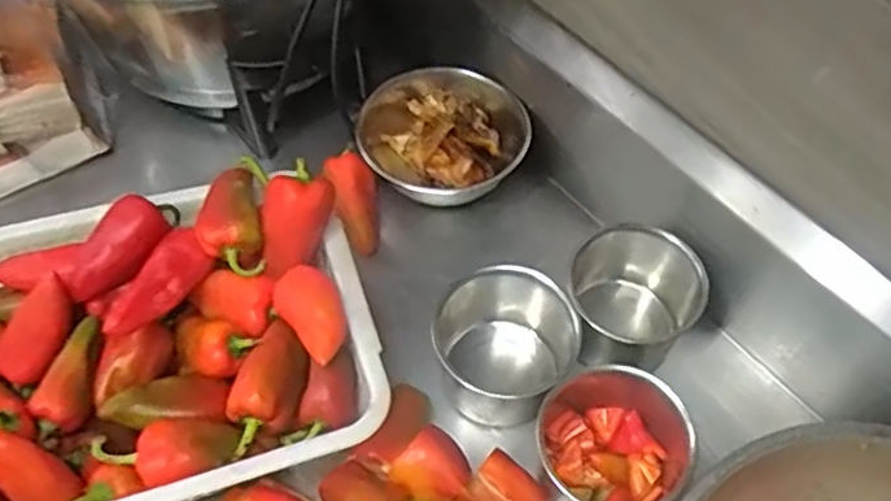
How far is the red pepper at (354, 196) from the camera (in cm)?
74.3
